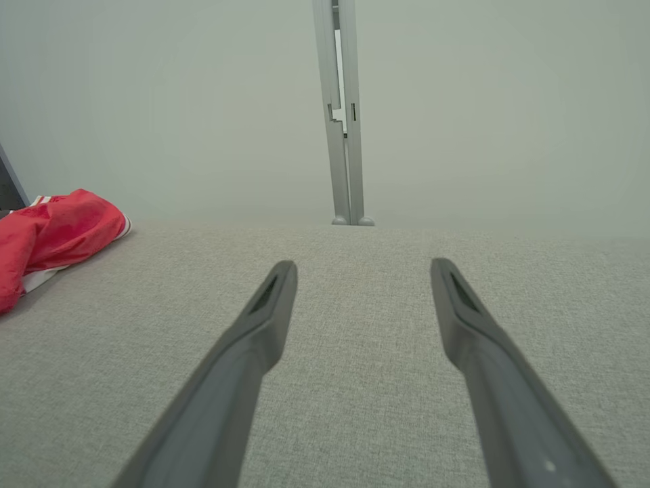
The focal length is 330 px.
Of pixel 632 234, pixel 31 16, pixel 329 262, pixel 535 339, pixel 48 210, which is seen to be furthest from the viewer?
pixel 31 16

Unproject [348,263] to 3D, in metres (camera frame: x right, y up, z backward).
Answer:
(0.028, -0.023, -0.384)

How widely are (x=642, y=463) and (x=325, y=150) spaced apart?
2.368 ft

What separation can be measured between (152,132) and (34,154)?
43.6 centimetres

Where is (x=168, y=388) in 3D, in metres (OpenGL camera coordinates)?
(-0.118, -0.110, -0.261)

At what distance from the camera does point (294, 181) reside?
0.837 meters

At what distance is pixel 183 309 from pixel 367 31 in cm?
61.0

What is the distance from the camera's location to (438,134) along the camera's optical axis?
69.4 centimetres

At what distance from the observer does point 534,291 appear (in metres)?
0.309

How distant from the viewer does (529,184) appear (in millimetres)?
689

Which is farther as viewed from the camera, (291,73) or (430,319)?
(291,73)

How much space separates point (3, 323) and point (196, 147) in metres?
0.598

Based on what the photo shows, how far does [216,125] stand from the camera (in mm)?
821

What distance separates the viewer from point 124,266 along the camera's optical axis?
0.439 metres

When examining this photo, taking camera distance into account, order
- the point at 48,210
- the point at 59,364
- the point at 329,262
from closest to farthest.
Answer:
the point at 59,364, the point at 329,262, the point at 48,210

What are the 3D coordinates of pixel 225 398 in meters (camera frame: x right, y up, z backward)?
(-0.019, -0.031, -0.067)

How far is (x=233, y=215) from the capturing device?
0.933m

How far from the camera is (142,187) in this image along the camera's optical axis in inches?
38.15

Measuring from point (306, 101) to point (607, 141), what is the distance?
623mm

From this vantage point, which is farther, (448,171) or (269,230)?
(448,171)

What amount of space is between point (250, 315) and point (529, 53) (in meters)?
0.734

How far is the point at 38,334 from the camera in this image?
339 mm

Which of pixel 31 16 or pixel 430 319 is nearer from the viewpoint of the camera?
pixel 430 319
